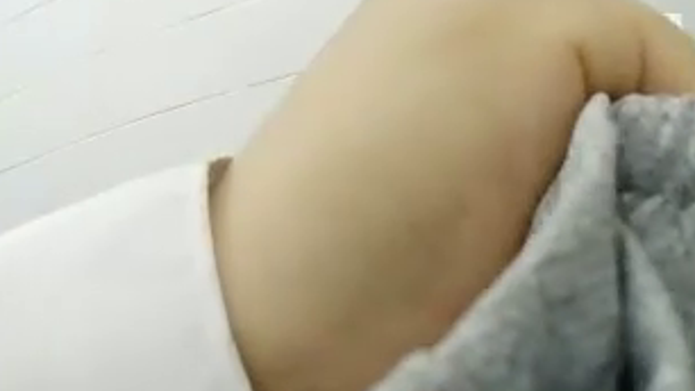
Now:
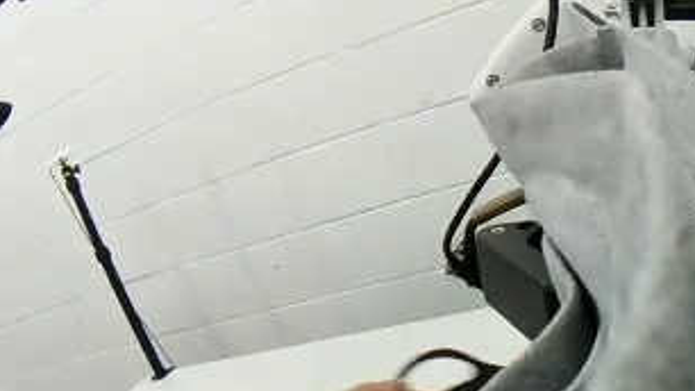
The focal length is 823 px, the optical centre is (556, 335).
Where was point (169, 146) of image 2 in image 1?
[69, 167]
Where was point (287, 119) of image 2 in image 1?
[183, 152]
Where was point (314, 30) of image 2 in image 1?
[217, 65]
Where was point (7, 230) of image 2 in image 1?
out of view
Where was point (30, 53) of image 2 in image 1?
out of view
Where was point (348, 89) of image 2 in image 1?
[244, 128]
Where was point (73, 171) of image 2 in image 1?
out of view
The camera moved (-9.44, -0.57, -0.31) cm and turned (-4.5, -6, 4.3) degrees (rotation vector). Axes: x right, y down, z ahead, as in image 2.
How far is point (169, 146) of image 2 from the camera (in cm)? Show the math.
Match in image 1: (69, 167)
Lens distortion: too large to triangulate
Depth by eye ≈ 190.3 cm
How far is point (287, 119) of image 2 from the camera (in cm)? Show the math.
Match in image 1: (183, 152)
Lens distortion: too large to triangulate
Depth by eye ≈ 182.0 cm
